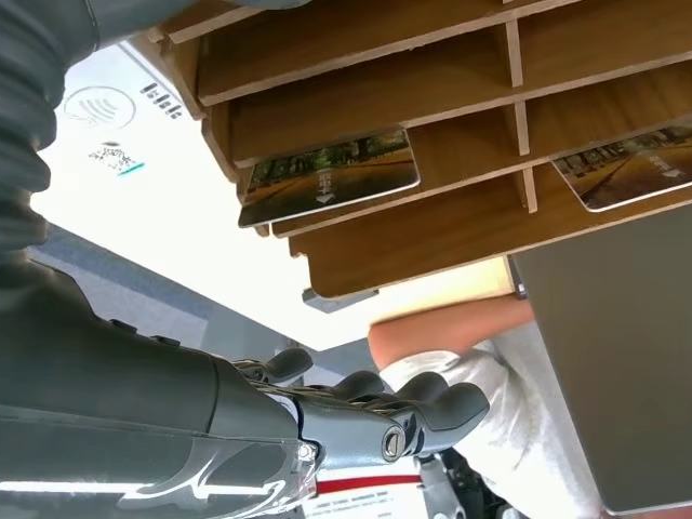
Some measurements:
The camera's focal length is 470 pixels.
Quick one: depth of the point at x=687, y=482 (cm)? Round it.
23
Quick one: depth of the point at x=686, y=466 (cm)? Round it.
23
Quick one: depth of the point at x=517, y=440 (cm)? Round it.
56
